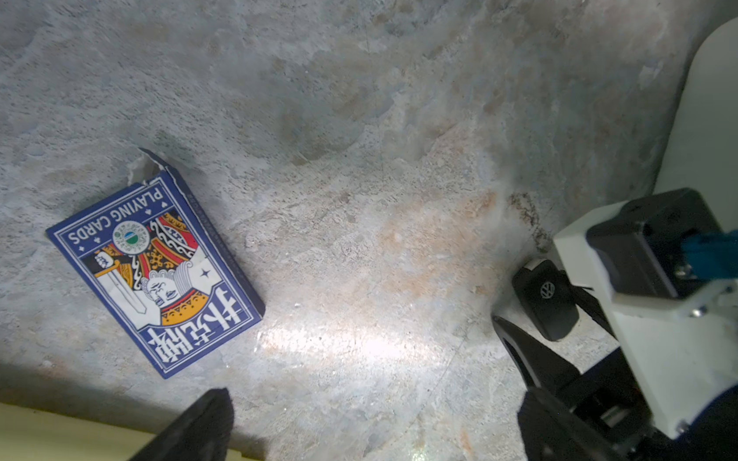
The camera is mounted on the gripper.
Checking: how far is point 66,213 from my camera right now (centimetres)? 15 centimetres.
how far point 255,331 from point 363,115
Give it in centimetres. 14 centimetres.
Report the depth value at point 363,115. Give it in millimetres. 180 millimetres.
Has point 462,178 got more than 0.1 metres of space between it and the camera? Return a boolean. True
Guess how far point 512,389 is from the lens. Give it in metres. 0.24 metres.
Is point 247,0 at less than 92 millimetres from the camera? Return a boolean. False
